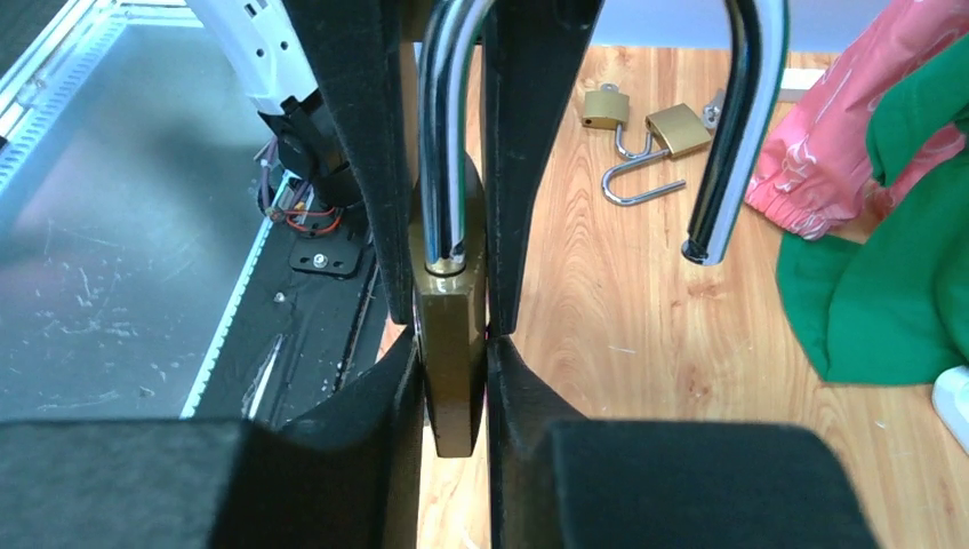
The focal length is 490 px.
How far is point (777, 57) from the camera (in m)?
0.075
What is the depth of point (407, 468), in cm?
11.0
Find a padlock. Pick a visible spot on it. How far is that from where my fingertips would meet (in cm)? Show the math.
Where the fingertips would meet: pixel (460, 336), depth ≈ 14.9 cm
Padlock: pixel (607, 103), depth ≈ 53.3 cm
Forward = object depth − fingertip depth = 53.3 − 14.9 = 38.4 cm
Right of the fingertips ≈ 14.4 cm
Down from the fingertips ≈ -20.2 cm
Straight-line distance = √(forward² + right² + down²) = √(38.4² + 14.4² + (-20.2)²) = 45.7 cm
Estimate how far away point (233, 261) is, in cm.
49.3
